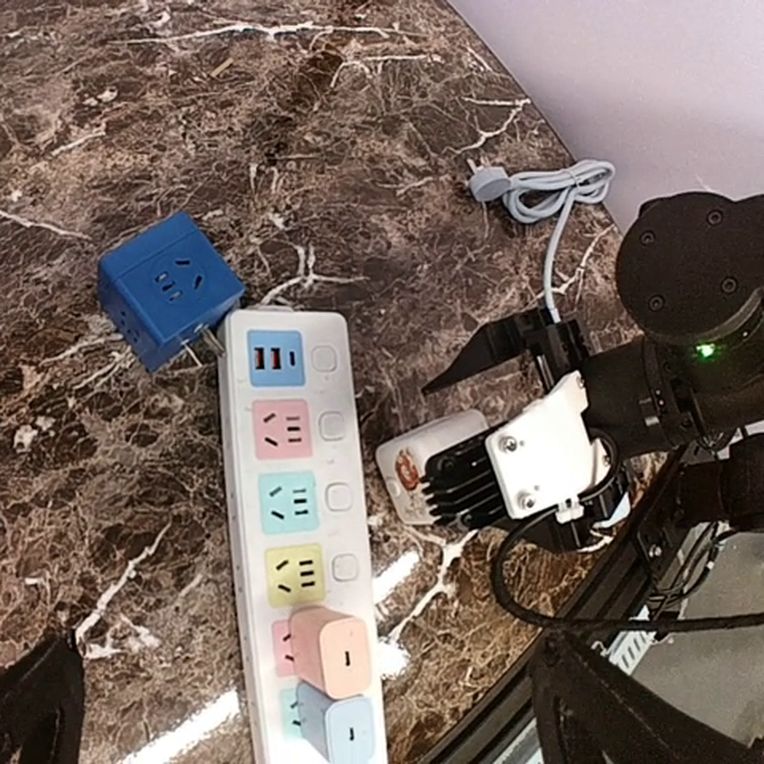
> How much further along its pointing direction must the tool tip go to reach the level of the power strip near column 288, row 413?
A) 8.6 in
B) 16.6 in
A
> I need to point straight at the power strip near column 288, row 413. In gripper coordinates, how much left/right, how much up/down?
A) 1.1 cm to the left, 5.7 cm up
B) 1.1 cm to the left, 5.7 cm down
B
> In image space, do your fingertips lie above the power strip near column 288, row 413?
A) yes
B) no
B
